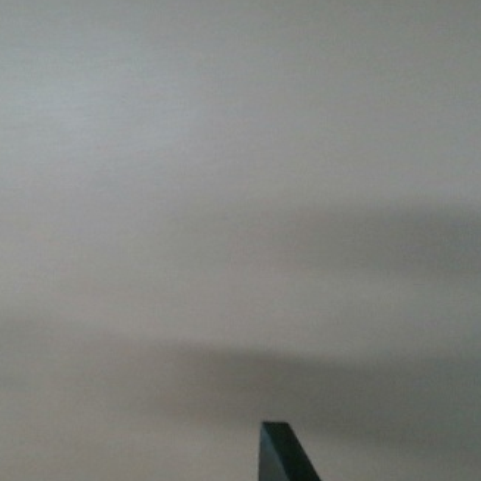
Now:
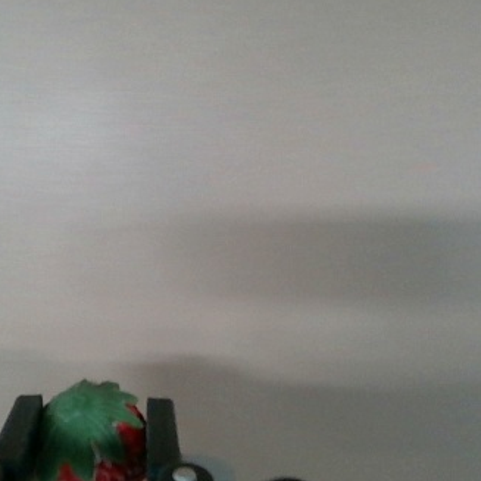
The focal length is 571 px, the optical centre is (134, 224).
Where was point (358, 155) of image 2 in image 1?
[399, 166]
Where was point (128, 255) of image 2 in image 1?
[216, 235]
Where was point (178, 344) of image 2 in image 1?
[251, 305]
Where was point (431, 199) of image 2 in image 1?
[455, 202]
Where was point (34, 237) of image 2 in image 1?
[144, 219]
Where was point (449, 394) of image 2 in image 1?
[461, 353]
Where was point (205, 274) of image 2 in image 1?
[274, 252]
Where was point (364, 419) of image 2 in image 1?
[393, 368]
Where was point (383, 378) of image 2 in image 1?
[409, 338]
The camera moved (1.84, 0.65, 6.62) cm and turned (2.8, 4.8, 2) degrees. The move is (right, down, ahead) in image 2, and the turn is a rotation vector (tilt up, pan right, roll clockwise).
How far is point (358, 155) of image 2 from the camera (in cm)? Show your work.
In image 1: (399, 166)
Lens distortion: small
Without the rotation = (399, 166) rotated by (-2.8, -4.8, -2) degrees = (340, 188)
Parallax in y = 188 - 155 = 33 px
Pixels from centre = 188 - 224 = -36 px
Depth = (focal length * move down - pixels from centre * move ahead) / parallax = (571 * 0.65 - (-36) * 6.62) / 33 = (371.15 - (-238.32)) / 33 = 609.47 / 33 = 18.5 cm
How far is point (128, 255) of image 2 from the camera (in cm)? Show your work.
In image 1: (216, 235)
Lens distortion: small
Without the rotation = (216, 235) rotated by (-2.8, -4.8, -2) degrees = (169, 261)
Parallax in x = 169 - 128 = 41 px
Pixels from centre = 169 - 134 = 35 px
Depth = (focal length * move right - pixels from centre * move ahead) / parallax = (571 * 1.84 - 35 * 6.62) / 41 = (1050.64 - 231.7) / 41 = 818.94 / 41 = 20.0 cm
